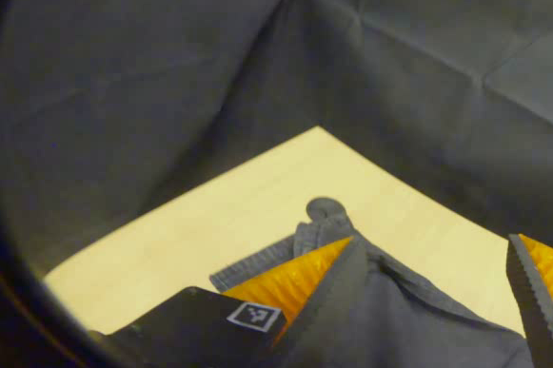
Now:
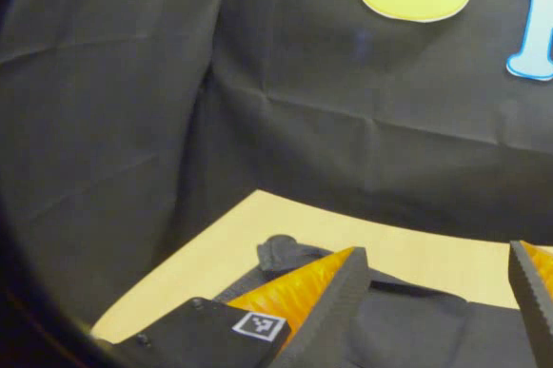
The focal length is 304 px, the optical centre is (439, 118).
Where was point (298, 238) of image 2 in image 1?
[348, 207]
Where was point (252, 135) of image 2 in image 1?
[329, 63]
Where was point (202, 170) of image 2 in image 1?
[260, 86]
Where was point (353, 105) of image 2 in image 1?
[464, 61]
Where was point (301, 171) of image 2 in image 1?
[373, 118]
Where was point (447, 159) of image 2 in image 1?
[549, 156]
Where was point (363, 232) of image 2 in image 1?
[429, 217]
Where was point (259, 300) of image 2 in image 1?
on the gripper
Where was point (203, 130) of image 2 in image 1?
[274, 45]
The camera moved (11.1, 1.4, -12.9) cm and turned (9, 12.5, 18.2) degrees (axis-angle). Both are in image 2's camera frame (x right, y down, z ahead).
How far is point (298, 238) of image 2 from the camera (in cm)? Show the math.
In image 1: (348, 207)
Lens distortion: too large to triangulate
Depth by eye ≈ 50.7 cm
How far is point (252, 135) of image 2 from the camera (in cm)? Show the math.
In image 1: (329, 63)
Lens distortion: too large to triangulate
Depth by eye ≈ 86.9 cm
